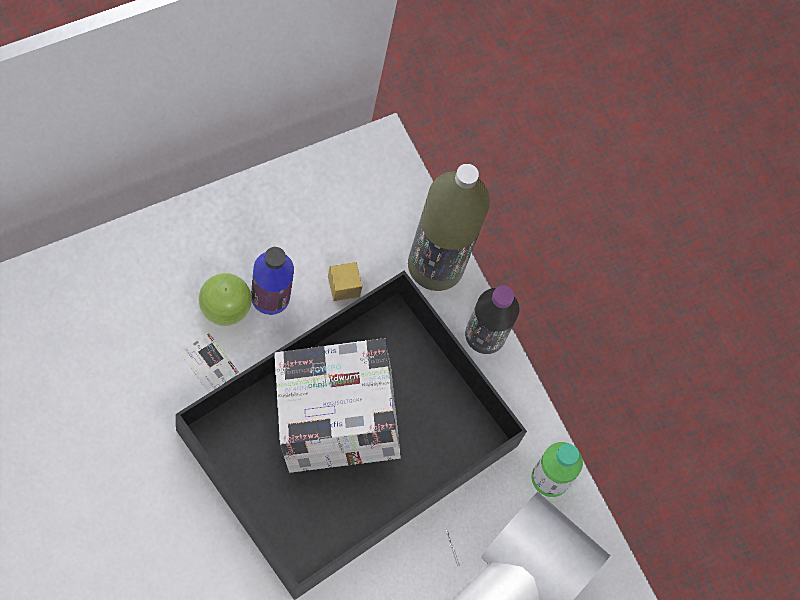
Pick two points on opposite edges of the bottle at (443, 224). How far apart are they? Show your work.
Physical size ≈ 8.5 cm
Opposite edges: (420, 218), (477, 235)
Size in the image = √((477 − 420)² + (235 − 218)²) = 59 px
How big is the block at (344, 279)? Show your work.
Physical size ≈ 5.2 cm
Opposite edges: (342, 264), (348, 298)
Size in the image = √((348 − 342)² + (298 − 264)²) = 35 px
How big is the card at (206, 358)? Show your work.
Physical size ≈ 7.5 cm
Opposite edges: (194, 342), (224, 382)
Size in the image = √((224 − 194)² + (382 − 342)²) = 50 px
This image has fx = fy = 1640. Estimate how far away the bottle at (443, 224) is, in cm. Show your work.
Depth = focal length × physical size ÷ size in the image = 1640 × 8.5 ÷ 59 = 236.3 cm
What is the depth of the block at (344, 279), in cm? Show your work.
Depth = focal length × physical size ÷ size in the image = 1640 × 5.2 ÷ 35 = 243.7 cm
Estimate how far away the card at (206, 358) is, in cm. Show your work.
Depth = focal length × physical size ÷ size in the image = 1640 × 7.5 ÷ 50 = 246.0 cm
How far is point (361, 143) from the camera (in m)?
2.58
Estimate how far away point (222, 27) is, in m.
2.27
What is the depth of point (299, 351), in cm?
232.7
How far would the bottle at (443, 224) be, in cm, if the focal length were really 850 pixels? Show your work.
Depth = focal length × physical size ÷ size in the image = 850 × 8.5 ÷ 59 = 122.5 cm
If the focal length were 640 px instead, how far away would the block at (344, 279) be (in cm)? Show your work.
Depth = focal length × physical size ÷ size in the image = 640 × 5.2 ÷ 35 = 95.1 cm
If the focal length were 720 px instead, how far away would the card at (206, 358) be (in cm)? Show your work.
Depth = focal length × physical size ÷ size in the image = 720 × 7.5 ÷ 50 = 108.0 cm
